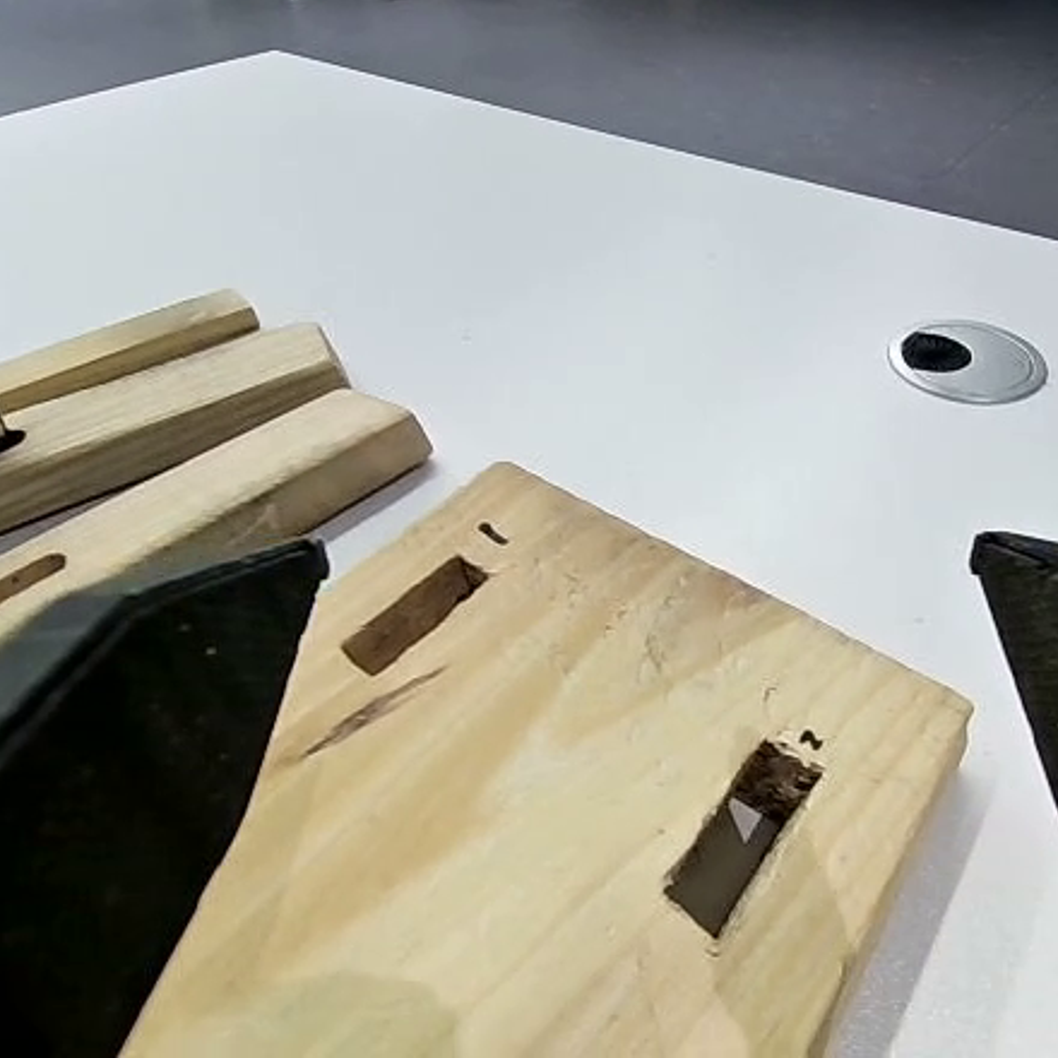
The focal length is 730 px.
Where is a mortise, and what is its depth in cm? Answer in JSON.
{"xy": [417, 614], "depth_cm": 17.2}
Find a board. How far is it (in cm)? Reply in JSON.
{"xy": [535, 696], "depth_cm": 15.0}
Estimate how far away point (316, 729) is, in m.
0.147
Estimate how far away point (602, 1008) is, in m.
0.111
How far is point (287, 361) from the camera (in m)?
0.259
